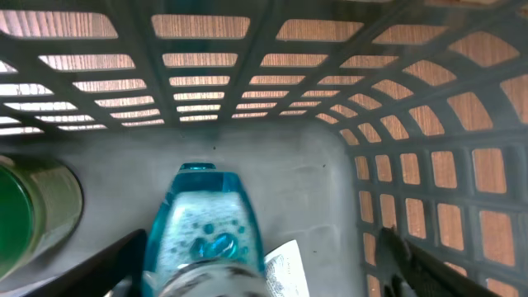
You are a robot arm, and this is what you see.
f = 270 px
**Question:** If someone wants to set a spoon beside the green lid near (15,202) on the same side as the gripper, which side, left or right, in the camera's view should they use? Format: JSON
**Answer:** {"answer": "right"}

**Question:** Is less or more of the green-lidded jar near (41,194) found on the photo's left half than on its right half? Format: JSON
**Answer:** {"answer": "more"}

